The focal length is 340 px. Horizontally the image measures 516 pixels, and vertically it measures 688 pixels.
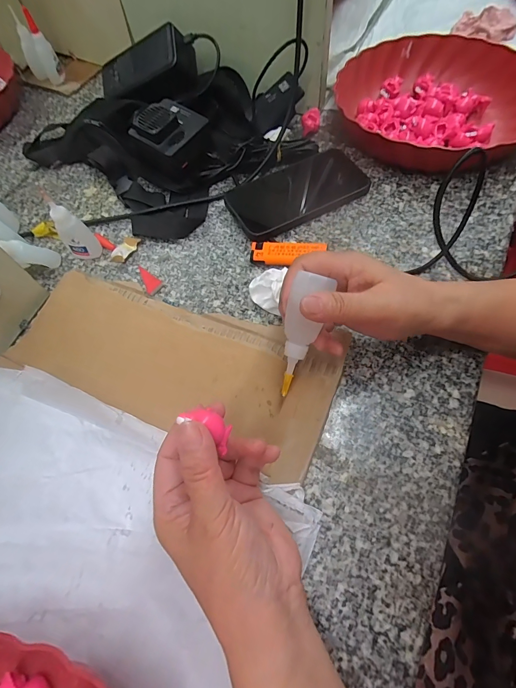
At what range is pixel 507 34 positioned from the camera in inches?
21.13

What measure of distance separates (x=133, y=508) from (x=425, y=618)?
0.22 metres

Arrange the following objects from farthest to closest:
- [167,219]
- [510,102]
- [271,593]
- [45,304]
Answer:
[510,102]
[167,219]
[45,304]
[271,593]

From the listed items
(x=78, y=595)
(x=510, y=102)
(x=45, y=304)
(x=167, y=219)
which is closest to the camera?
(x=78, y=595)

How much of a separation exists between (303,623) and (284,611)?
1.9 centimetres

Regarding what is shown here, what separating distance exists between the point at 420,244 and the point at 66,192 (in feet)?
1.48

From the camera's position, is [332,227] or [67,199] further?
[67,199]

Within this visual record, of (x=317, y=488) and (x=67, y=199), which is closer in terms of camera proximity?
(x=317, y=488)

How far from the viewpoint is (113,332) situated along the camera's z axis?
335mm

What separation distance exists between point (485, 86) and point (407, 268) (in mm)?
323

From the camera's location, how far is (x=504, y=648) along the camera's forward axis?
0.21 m

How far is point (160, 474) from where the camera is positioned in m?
0.21

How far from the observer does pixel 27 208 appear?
1.462ft

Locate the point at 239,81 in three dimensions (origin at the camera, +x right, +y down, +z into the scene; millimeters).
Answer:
(-25, -353, 459)

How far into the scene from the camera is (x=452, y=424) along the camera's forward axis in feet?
0.92

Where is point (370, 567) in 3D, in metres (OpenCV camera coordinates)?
(0.080, 0.158, 0.242)

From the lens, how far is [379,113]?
44.7cm

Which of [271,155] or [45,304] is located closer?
[45,304]

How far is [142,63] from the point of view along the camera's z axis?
447mm

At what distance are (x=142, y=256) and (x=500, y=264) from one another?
384mm

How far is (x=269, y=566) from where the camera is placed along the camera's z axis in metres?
0.18

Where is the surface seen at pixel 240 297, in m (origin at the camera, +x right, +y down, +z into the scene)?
(-0.018, -0.048, 0.356)

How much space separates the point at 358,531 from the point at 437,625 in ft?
0.53
